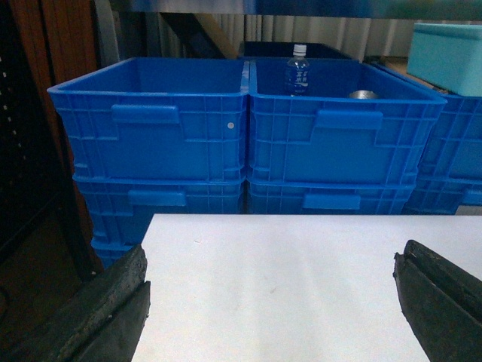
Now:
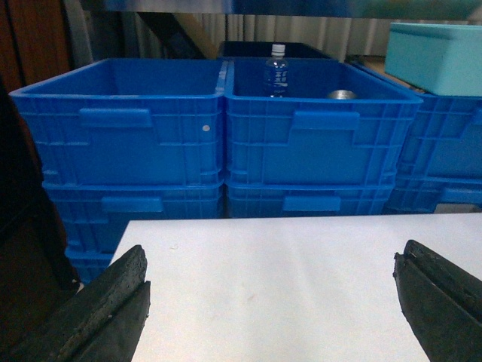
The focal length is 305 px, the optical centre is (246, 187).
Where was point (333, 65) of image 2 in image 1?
[353, 65]
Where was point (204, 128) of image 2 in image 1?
[229, 125]
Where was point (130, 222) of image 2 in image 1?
[154, 215]
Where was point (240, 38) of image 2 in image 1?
[258, 39]
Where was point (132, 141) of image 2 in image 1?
[159, 137]
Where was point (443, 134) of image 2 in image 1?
[466, 135]
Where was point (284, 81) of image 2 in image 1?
[304, 80]
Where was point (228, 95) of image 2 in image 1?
[253, 93]
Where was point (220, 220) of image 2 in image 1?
[241, 216]
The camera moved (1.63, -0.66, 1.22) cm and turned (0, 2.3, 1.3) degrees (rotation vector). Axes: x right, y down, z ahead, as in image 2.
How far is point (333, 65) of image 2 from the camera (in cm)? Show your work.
Match in image 1: (353, 65)
Lens distortion: small
Corrected for the turn = (353, 65) rotated by (0, -2.3, -1.3) degrees = (337, 64)
Parallax in x = 337 − 333 = 4 px, too small to triangulate
Depth ≈ 84.5 cm
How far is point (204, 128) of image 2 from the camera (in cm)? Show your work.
Match in image 1: (229, 125)
Lens distortion: small
Corrected for the turn = (229, 125) rotated by (0, -2.3, -1.3) degrees = (215, 125)
Parallax in x = 215 − 204 = 11 px
Pixels from centre = 215 − 246 = -31 px
Depth = (focal length × move right − pixels from centre × move ahead) ÷ parallax = (305 × 1.63 − (-31) × 1.22) ÷ 11 = (497.15 − (-37.82)) ÷ 11 = 534.97 ÷ 11 = 48.6 cm
